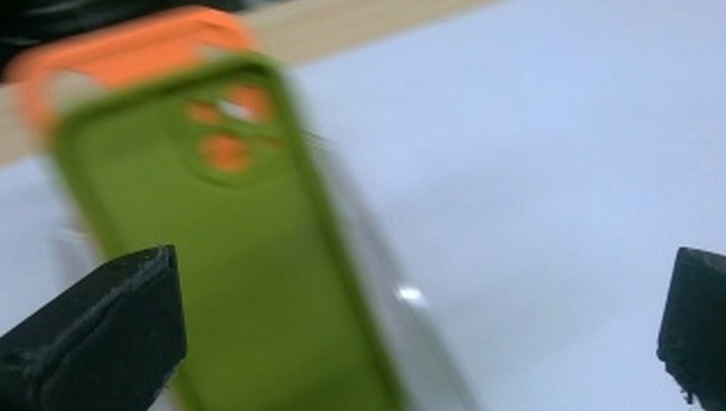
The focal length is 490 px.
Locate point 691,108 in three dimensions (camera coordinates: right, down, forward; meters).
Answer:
(0.200, -0.059, 0.292)

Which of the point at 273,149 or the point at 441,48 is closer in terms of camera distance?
the point at 273,149

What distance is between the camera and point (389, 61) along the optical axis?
321 mm

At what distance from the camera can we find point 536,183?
26.6 cm

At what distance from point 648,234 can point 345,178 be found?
16.2cm

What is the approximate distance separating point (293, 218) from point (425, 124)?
135mm

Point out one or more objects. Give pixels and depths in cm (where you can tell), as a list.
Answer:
- green phone case (239, 288): 18.2 cm
- orange case (126, 57)
- clear ribbed rack (441, 409)

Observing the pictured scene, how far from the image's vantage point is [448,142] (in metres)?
0.283

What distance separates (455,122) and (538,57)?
8.1cm

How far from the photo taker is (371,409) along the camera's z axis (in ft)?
0.658

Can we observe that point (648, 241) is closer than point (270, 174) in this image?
No

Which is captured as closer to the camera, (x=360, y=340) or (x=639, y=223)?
(x=360, y=340)

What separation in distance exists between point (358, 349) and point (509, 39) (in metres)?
0.238

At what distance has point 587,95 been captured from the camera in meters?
0.301

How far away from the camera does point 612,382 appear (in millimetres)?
206

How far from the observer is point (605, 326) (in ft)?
0.722

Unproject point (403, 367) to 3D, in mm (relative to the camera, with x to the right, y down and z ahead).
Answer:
(18, 72, 213)

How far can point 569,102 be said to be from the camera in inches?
11.73
